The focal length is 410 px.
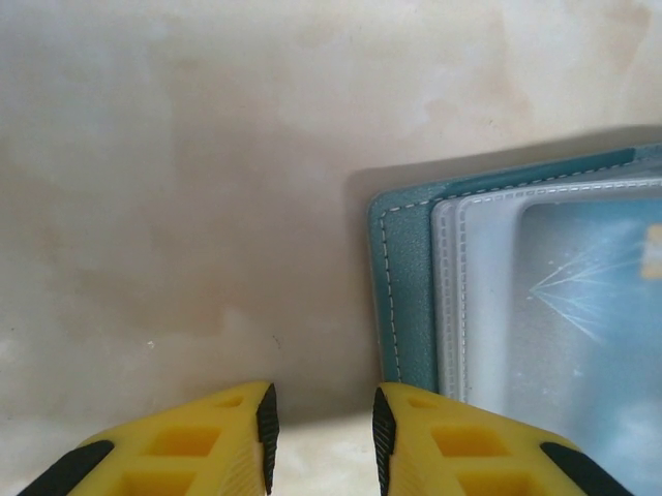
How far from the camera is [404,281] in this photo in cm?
8.6

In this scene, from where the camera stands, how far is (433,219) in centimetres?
8.2

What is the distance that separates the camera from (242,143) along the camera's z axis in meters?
0.07

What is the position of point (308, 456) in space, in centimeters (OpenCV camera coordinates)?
(-0.4, 5.0, 9.9)

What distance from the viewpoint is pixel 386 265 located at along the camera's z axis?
0.279ft

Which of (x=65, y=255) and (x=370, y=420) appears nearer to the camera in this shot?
(x=65, y=255)

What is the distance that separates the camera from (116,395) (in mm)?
86

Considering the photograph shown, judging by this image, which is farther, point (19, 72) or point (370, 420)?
point (370, 420)

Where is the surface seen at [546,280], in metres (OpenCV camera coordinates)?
(0.049, 0.006, 0.088)

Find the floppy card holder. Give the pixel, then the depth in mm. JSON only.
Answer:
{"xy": [409, 288], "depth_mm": 86}

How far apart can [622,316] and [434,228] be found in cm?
5.2

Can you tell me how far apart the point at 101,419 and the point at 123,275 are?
34 mm

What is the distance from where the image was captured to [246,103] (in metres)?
0.07

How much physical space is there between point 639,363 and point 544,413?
26 mm

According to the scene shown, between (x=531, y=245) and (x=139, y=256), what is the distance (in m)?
0.08

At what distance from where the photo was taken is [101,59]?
6.7 cm

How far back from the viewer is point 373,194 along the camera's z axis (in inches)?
3.22
